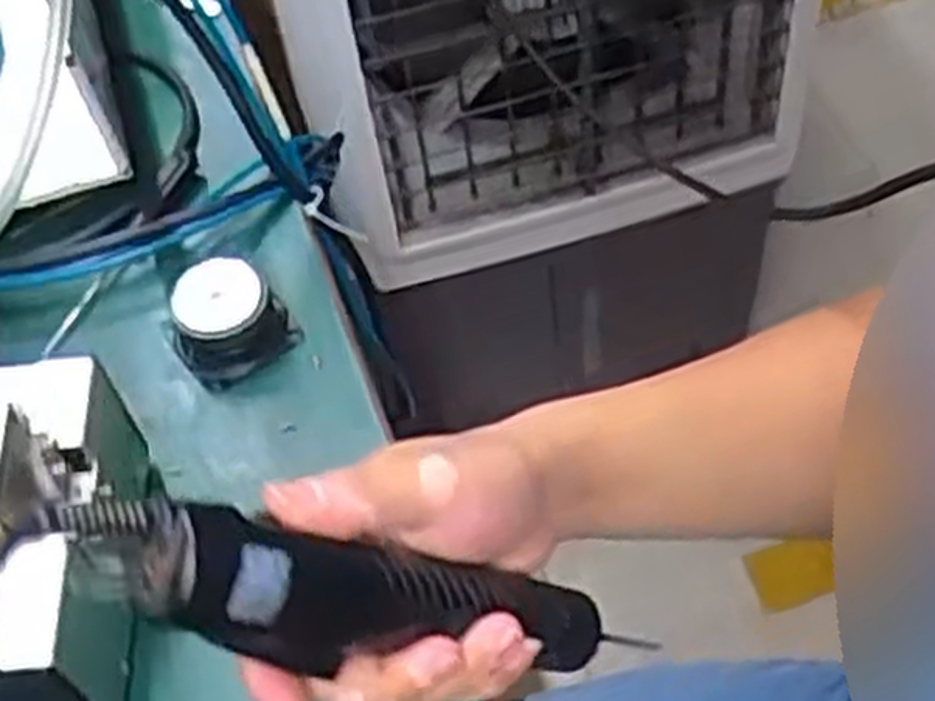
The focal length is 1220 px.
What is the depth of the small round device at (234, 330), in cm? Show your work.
Edge pixels: (188, 267), (259, 369)
Real size across the line of sight ~ 5.7 cm
Apparent size = sqrt((259 - 188)**2 + (369 - 267)**2) = 124 px
Distance = focal length * real size / apparent size = 1220 * 5.7 / 124 = 56.1 cm
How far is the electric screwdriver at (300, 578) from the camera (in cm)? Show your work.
Edge pixels: (42, 509), (652, 648)
Real size across the line of sight ~ 21.1 cm
Apparent size = sqrt((652 - 42)**2 + (648 - 509)**2) = 626 px
Distance = focal length * real size / apparent size = 1220 * 21.1 / 626 = 41.1 cm
